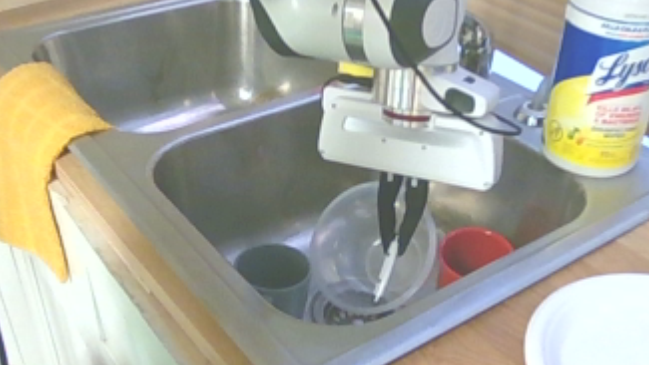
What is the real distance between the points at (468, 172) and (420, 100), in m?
0.091
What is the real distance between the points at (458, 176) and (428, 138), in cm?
5.0
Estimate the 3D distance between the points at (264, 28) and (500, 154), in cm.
27.0
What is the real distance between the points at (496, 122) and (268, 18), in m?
0.252
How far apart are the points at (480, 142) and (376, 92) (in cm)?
11.7
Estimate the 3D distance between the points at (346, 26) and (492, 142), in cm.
19.7
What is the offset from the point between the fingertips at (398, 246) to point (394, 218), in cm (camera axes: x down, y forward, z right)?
-3.2, -2.2, -0.7
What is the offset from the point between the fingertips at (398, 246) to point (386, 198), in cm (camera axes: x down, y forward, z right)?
-5.4, -2.6, -1.6
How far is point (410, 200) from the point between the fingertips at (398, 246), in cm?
6.5
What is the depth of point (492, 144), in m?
0.775
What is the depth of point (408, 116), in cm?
79.8
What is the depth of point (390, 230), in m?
0.874
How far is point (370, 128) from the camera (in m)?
0.838
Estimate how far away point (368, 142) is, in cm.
84.2
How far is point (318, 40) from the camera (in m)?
0.708
